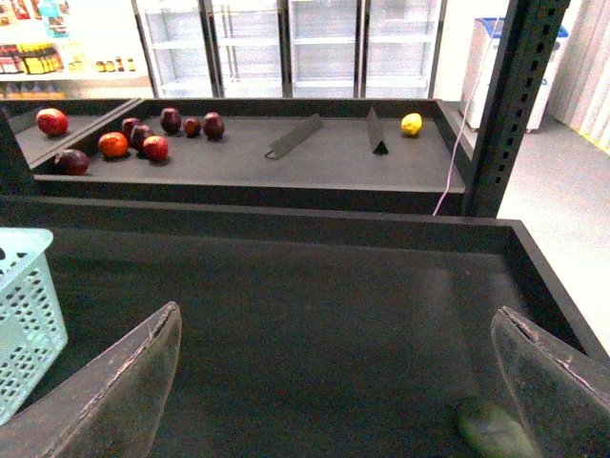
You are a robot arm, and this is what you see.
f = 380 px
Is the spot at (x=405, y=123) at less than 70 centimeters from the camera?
nope
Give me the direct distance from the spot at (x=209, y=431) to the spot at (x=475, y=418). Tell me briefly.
Somewhere around 32.4 centimeters.
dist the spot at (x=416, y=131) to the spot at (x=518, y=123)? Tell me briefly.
Straight line: 65.2 centimeters.
